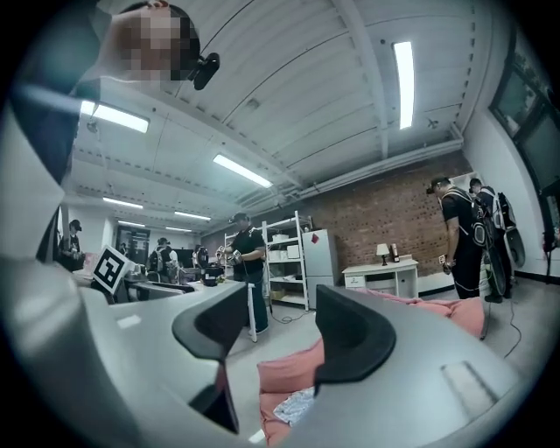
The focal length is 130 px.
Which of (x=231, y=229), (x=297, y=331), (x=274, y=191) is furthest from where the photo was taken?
(x=231, y=229)

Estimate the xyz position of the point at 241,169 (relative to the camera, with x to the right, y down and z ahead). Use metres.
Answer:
(-0.660, -0.766, 1.887)

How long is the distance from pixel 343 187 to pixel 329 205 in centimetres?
48.7

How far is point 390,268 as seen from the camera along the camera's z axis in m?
1.56

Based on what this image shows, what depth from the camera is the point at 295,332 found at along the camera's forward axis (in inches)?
57.68

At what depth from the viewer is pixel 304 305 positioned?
2.36m

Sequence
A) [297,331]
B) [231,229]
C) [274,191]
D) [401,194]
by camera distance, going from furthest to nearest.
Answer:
[231,229]
[274,191]
[401,194]
[297,331]

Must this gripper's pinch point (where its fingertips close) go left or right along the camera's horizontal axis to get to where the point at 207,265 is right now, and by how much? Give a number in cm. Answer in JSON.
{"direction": "left", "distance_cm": 88.9}

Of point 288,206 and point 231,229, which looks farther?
point 231,229

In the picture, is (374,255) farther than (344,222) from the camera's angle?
No

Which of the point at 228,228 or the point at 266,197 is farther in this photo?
the point at 228,228

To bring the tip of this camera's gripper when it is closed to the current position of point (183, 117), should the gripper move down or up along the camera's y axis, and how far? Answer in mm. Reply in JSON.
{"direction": "up", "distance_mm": 1239}

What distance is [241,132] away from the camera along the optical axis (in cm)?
162.9

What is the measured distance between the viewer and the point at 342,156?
221.9cm

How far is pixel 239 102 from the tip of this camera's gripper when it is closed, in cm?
186.5

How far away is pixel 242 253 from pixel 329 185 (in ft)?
6.87

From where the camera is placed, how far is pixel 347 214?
8.367 feet

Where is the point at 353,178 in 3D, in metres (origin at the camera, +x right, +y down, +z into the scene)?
(1.331, -0.796, 2.303)

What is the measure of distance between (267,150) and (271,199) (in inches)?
55.11

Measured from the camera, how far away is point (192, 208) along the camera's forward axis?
393.1 cm

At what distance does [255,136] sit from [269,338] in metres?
2.78

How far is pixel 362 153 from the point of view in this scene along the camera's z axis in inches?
83.53

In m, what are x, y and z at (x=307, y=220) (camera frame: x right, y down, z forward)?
(0.523, 0.010, 2.953)

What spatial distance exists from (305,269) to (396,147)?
112.84 inches

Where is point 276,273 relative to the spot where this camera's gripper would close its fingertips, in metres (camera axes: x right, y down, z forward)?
(-0.170, 1.229, 2.900)

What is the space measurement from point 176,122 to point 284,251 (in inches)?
111.95

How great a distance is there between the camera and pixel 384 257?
1753mm
